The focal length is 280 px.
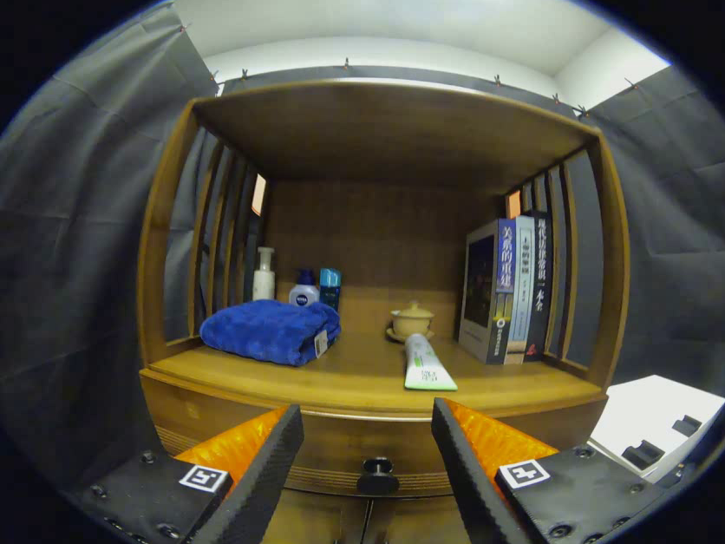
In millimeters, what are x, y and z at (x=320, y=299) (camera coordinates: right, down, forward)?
(-82, 61, 547)

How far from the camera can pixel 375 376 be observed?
333 millimetres

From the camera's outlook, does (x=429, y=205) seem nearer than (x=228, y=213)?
No

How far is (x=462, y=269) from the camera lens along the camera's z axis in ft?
2.003

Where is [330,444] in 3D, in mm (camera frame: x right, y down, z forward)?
(-32, 192, 228)

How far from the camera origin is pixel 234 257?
0.495 metres

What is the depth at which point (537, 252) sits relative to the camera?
39.0 centimetres

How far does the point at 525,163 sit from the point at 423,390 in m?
0.463

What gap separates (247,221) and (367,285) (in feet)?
0.965

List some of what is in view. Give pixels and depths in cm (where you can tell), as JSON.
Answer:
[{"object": "white-and-green tube", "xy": [427, 364], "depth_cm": 32.1}, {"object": "dark round knob", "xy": [377, 468]}, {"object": "white pump bottle", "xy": [264, 275], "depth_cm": 55.9}, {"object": "small blue-capped jar", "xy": [304, 289], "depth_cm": 55.0}, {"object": "lidded teacup", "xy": [411, 320], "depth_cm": 50.5}, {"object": "folded blue towel", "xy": [272, 330], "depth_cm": 35.9}]

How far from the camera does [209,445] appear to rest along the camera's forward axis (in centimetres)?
8.4

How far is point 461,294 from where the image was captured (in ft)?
1.996

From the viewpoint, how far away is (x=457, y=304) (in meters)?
0.607

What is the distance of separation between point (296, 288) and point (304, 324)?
0.185m

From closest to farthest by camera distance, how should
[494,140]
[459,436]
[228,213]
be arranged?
[459,436] < [494,140] < [228,213]

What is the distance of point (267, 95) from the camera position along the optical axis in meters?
0.289

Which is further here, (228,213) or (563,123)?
(228,213)

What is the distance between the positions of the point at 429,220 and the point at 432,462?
0.540 metres
